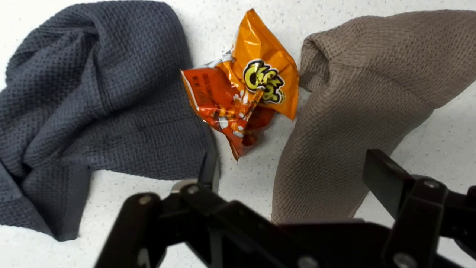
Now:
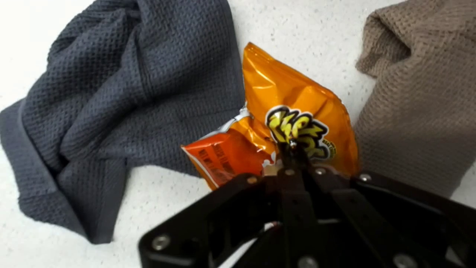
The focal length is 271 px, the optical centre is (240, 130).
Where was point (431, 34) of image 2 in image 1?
[344, 68]
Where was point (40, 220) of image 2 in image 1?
[6, 224]
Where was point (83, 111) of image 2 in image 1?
[45, 125]
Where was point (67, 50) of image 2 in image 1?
[26, 65]
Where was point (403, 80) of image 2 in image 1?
[323, 104]
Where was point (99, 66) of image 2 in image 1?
[59, 81]
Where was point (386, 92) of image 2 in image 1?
[312, 111]
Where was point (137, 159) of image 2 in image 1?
[99, 167]
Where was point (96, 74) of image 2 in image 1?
[56, 89]
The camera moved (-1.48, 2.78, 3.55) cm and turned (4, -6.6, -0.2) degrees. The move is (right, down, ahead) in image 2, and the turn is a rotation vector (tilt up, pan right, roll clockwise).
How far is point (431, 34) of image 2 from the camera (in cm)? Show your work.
Same point in image 1: (344, 68)
Lens distortion: small
Corrected for the turn = (344, 68) rotated by (-4, 6.6, 0.2) degrees = (380, 85)
Parallax in x = 380 - 431 = -51 px
Pixels from centre = 380 - 240 = 140 px
Depth = (focal length * move right - pixels from centre * move ahead) / parallax = (271 * (-1.48) - 140 * 3.55) / (-51) = (-401.08 - 497) / (-51) = -898.08 / (-51) = 17.6 cm
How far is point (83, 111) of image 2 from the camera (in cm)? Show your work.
Same point in image 1: (45, 125)
Lens distortion: small
Corrected for the turn = (45, 125) rotated by (-4, 6.6, 0.2) degrees = (89, 143)
Parallax in y = 143 - 111 = 32 px
Pixels from centre = 143 - 130 = 13 px
Depth = (focal length * move down - pixels from centre * move ahead) / parallax = (271 * 2.78 - 13 * 3.55) / 32 = (753.38 - 46.15) / 32 = 707.23 / 32 = 22.1 cm
